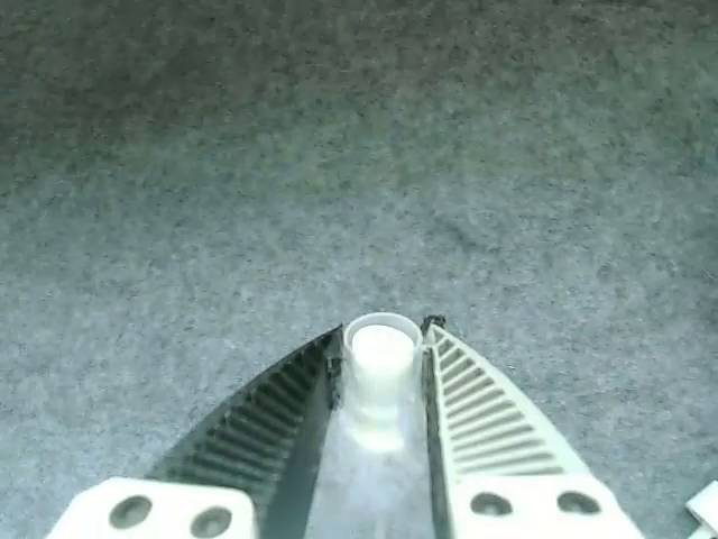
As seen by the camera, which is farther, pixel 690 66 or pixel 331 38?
pixel 331 38

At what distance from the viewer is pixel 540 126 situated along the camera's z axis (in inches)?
10.16

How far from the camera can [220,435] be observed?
95mm

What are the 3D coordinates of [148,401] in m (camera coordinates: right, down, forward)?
(-0.122, 0.077, 0.296)

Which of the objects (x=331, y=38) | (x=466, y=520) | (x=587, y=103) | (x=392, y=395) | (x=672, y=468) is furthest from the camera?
(x=331, y=38)

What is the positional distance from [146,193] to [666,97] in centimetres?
29.0

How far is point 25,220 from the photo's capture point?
1.093 ft

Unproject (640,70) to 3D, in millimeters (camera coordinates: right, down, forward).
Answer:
(138, -98, 249)

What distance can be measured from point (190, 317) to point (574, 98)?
240 mm

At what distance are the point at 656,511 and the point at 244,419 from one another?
21.6 cm

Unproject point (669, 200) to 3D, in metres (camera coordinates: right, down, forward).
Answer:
(0.146, -0.032, 0.240)

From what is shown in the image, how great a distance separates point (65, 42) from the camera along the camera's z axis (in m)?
0.340

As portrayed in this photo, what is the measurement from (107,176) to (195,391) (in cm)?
14.7

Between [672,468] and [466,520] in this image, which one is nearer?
[466,520]

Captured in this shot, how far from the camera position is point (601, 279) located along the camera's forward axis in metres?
0.243

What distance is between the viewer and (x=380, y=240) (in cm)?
27.2

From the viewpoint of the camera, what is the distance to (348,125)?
0.932 ft

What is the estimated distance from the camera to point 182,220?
304 mm

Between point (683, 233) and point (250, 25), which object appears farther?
point (250, 25)

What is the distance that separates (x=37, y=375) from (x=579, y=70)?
14.14 inches

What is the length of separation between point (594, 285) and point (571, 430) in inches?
2.72

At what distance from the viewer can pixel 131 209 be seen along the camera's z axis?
1.029ft

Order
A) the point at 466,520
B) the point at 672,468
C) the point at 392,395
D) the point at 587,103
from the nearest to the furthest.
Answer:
the point at 466,520
the point at 392,395
the point at 672,468
the point at 587,103
